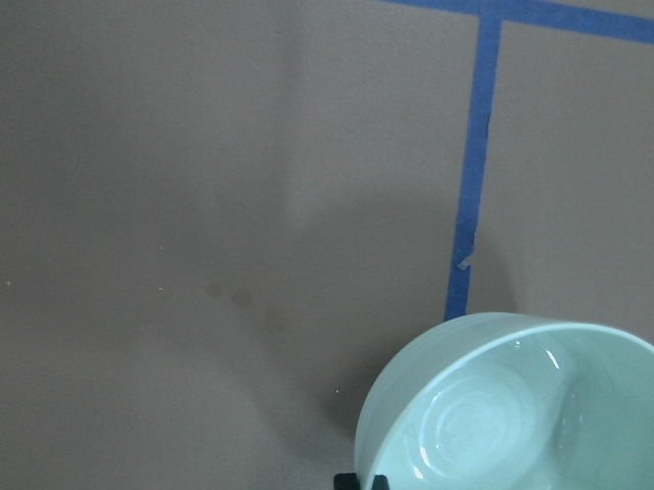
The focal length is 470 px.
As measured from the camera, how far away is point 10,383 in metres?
0.174

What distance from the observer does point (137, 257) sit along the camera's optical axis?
17.5 cm

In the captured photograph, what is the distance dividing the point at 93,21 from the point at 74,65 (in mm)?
16

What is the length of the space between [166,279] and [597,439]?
7.11 inches

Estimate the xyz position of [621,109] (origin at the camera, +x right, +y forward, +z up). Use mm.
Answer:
(126, 202, 59)

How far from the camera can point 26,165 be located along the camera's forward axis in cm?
16.3

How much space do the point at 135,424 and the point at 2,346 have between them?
2.20 inches

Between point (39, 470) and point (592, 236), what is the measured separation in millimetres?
247

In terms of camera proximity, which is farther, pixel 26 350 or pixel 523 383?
pixel 523 383

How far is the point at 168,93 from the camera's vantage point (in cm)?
16.7

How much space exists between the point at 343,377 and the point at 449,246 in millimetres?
70

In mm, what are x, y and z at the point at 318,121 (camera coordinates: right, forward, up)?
(-3, 179, 47)

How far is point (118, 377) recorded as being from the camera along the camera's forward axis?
0.594 feet

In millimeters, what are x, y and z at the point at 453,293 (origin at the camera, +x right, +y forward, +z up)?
(54, 202, -20)

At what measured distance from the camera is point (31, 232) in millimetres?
167

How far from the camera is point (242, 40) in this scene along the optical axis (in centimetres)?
16.9

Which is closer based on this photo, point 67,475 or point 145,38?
point 145,38

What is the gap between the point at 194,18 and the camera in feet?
0.539

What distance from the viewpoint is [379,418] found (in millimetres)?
167

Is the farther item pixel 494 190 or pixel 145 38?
pixel 494 190

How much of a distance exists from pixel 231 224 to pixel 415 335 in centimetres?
9.0
